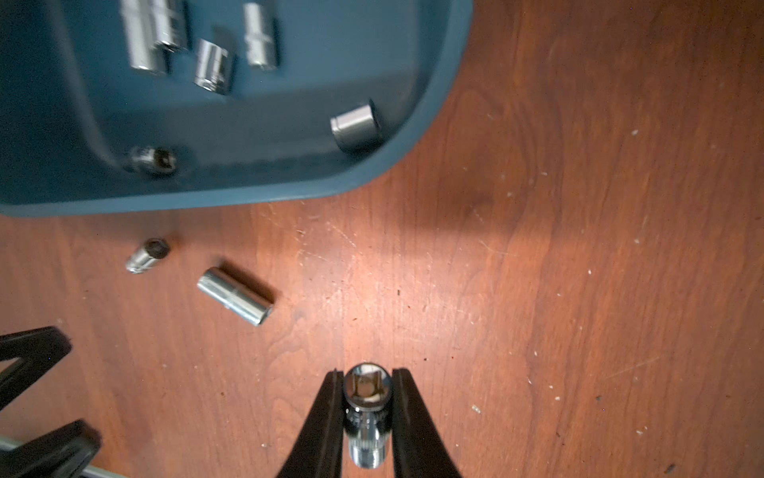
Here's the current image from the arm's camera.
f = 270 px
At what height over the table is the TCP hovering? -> roughly 7.1 centimeters
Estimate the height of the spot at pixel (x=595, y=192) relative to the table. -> roughly 0.0 centimeters
